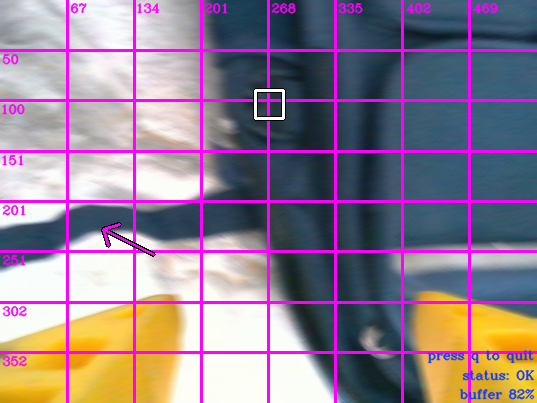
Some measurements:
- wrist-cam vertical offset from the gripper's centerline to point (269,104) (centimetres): up 2.8
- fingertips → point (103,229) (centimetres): 12.7
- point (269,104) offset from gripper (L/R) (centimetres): left 1.1
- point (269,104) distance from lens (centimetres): 16.3
